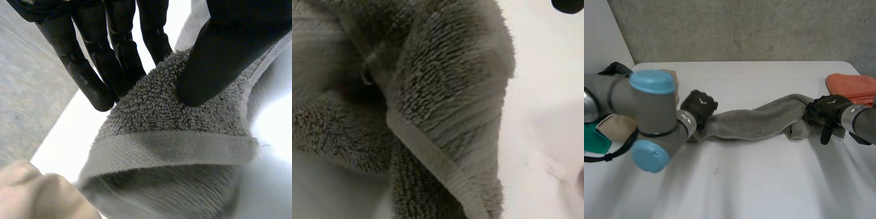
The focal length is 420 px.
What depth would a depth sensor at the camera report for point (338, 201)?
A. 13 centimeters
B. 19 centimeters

B. 19 centimeters

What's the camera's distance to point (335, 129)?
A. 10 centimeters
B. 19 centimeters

B. 19 centimeters

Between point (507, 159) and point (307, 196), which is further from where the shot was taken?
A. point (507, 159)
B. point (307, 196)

A. point (507, 159)

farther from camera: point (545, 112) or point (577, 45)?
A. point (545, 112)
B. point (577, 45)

B. point (577, 45)

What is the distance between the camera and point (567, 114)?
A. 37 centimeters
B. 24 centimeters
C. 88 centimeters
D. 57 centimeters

A. 37 centimeters

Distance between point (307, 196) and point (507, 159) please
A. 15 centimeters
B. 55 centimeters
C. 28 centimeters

A. 15 centimeters

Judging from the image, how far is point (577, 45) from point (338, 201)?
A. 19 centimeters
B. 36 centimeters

B. 36 centimeters

